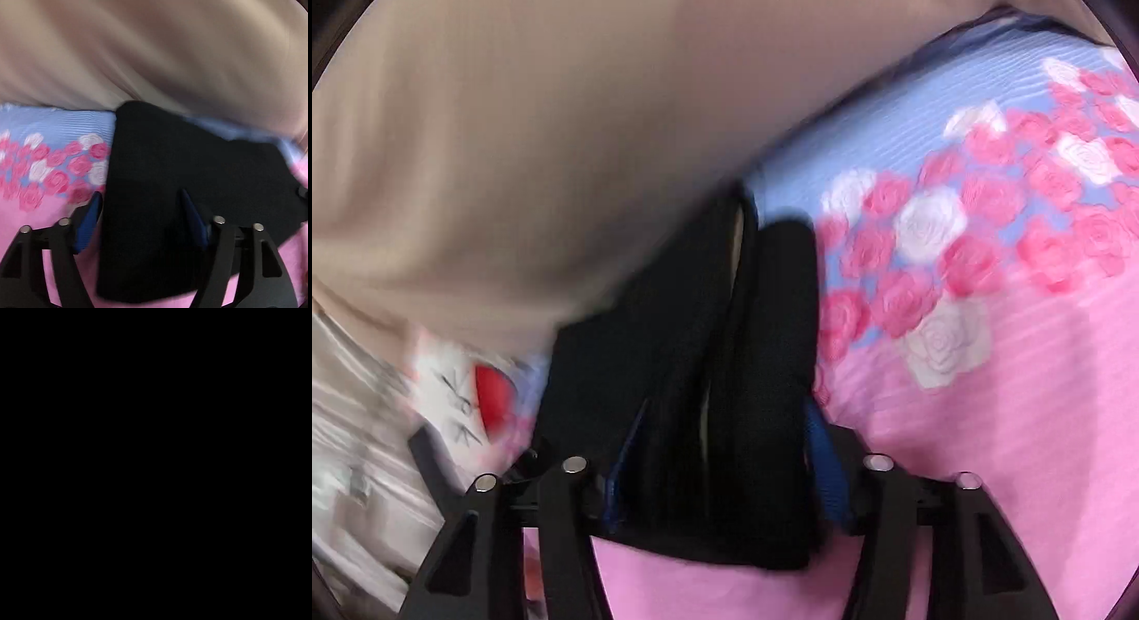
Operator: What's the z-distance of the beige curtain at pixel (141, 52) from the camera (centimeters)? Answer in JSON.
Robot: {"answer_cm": 15.5}
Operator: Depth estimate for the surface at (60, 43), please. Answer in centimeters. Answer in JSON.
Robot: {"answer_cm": 14.0}
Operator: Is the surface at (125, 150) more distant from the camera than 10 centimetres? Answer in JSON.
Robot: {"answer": true}
